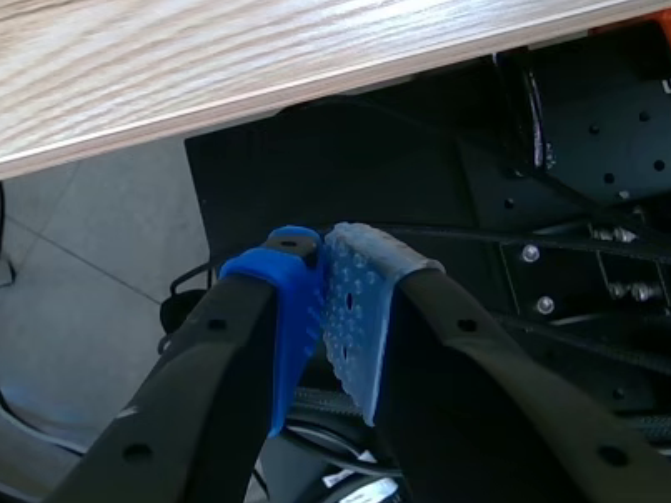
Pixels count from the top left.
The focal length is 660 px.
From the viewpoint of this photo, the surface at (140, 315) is 0.862 m away.
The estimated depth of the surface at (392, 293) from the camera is 0.104 m.
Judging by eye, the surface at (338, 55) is 0.166 m from the camera.
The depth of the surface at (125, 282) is 0.862 m.
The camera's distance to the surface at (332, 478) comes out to 0.378 m.
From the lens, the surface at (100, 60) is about 0.162 m away.
